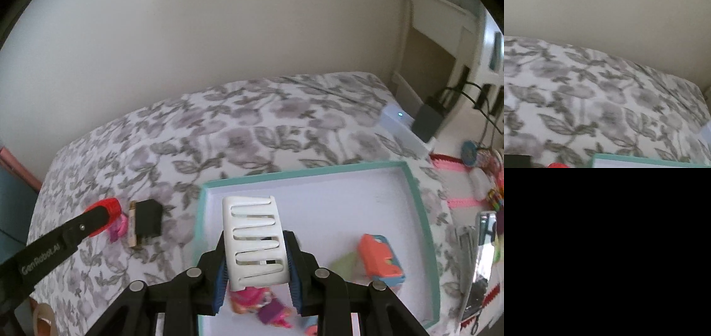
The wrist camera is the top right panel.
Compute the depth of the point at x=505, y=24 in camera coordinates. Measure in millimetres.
Looks like 413 mm.

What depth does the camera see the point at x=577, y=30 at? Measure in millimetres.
Depth: 469 mm.

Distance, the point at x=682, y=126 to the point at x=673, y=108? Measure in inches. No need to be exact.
Estimated: 2 in.

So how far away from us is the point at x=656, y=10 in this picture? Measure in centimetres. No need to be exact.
Approximately 46 cm.

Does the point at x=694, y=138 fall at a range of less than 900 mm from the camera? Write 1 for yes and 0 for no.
1

